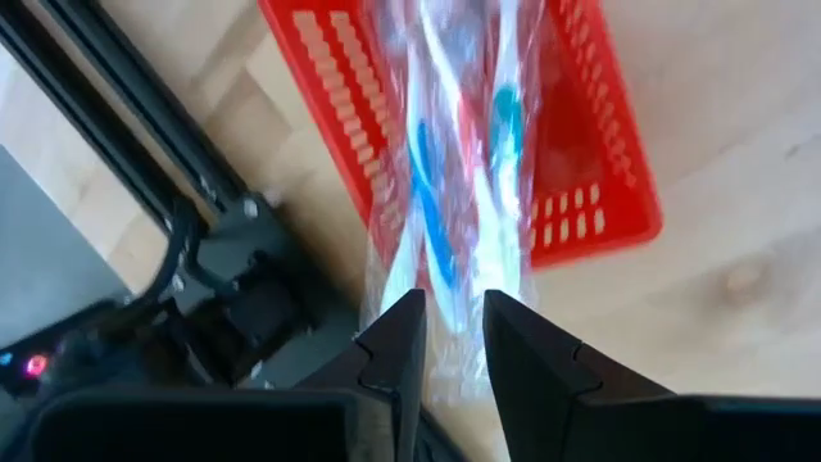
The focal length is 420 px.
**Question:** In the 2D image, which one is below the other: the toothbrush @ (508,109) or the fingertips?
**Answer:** the fingertips

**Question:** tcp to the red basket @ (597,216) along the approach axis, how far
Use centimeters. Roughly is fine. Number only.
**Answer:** 6

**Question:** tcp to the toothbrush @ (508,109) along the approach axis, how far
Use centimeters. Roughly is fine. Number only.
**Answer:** 7

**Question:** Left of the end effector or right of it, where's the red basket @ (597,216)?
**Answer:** right

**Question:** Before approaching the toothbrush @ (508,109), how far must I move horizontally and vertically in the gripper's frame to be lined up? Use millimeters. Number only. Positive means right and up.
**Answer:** 26, 46

